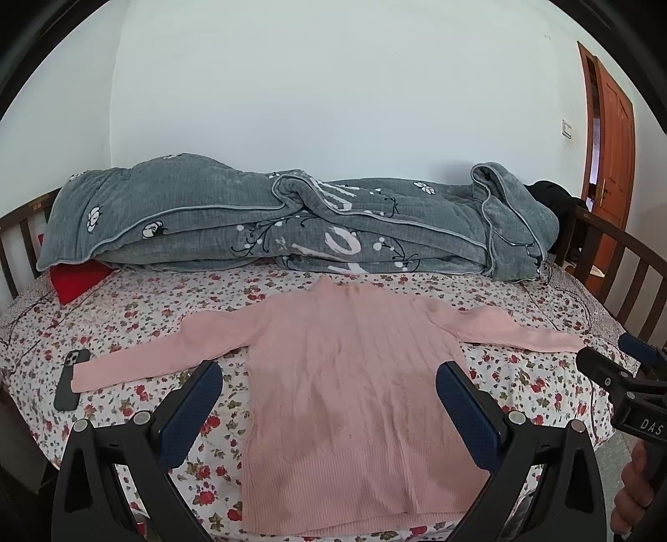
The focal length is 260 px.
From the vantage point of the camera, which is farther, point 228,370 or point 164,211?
point 164,211

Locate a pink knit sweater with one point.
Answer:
(354,375)

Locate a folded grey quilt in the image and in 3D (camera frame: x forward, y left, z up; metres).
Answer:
(292, 225), at (0.627, 0.093, 0.160)

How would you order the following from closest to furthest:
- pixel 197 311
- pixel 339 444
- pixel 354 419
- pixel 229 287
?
pixel 339 444 → pixel 354 419 → pixel 197 311 → pixel 229 287

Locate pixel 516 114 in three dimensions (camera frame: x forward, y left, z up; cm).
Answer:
(71.6, -84.7, 79.6)

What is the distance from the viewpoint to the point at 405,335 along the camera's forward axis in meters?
0.448

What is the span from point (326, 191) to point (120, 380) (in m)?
0.732

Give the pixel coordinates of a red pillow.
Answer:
[77,279]

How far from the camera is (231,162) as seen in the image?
81.9cm

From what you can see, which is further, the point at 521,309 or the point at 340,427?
the point at 521,309

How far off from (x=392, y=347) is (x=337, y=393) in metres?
0.136

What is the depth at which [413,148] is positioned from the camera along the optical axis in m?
0.833

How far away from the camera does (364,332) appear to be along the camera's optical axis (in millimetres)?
454

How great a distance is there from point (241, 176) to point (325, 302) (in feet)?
1.466

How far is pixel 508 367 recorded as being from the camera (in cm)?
34.8

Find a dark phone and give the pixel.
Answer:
[71, 384]

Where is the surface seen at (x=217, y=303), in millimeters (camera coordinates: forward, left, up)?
(526, 246, -30)

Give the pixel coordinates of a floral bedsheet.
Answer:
(138, 309)

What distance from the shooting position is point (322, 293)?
1.834 feet

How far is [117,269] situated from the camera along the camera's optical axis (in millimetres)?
646

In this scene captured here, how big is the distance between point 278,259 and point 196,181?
0.320 m

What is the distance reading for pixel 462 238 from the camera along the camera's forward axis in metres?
0.642
